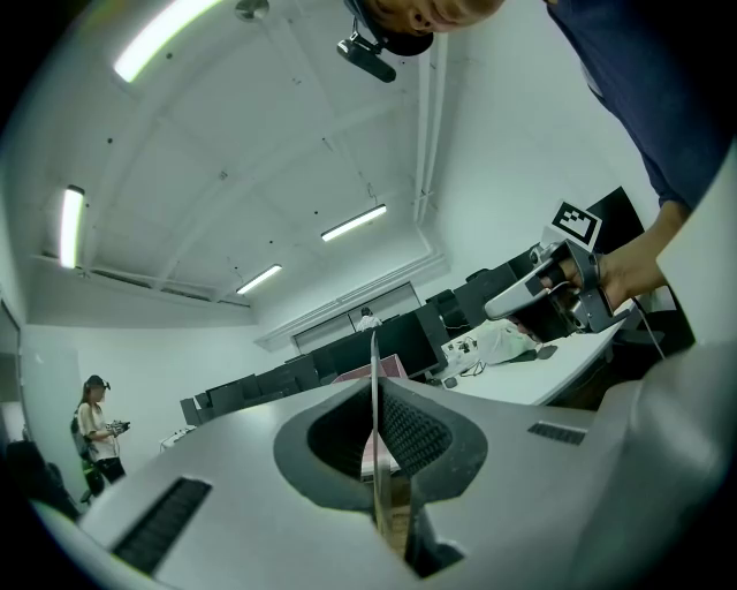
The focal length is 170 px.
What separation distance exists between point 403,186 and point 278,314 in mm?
4117

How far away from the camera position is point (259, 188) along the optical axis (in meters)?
1.840

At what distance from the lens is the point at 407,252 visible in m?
3.809

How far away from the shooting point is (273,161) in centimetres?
159.4

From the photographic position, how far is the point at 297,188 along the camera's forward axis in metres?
2.146

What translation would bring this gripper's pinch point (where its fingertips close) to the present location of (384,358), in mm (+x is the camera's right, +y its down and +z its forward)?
(61, 250, 680)

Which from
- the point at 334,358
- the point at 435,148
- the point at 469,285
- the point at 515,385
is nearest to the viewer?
the point at 515,385

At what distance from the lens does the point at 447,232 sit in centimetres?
314.3

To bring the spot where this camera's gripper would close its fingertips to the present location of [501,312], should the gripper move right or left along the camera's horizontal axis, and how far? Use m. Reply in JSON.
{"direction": "right", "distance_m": 0.156}

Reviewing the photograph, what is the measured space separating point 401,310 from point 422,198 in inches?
95.29

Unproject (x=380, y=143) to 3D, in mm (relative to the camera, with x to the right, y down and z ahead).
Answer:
(154, -2075, 1937)

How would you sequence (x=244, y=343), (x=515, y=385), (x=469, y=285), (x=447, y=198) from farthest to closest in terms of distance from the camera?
1. (x=244, y=343)
2. (x=447, y=198)
3. (x=469, y=285)
4. (x=515, y=385)

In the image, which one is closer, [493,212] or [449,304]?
[493,212]

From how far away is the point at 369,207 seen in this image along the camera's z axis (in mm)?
3214

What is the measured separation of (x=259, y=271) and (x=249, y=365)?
2.206 metres

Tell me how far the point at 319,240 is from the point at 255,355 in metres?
3.197

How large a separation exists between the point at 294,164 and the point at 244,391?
2605mm

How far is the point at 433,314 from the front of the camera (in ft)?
3.807

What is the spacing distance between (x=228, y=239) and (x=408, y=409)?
11.008 feet

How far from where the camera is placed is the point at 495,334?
27.10 inches

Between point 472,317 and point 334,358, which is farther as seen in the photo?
point 472,317

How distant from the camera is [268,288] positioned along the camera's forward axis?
4297mm

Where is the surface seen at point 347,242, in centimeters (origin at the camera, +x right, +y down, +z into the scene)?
(-51.9, -122.6, 396.1)

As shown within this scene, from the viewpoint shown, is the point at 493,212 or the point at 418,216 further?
the point at 418,216

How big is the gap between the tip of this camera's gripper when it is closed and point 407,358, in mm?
789

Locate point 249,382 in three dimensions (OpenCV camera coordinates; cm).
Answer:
(-113.1, 82.4, 134.9)

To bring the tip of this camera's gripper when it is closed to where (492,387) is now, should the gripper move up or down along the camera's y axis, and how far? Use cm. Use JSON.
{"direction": "down", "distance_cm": 31.8}
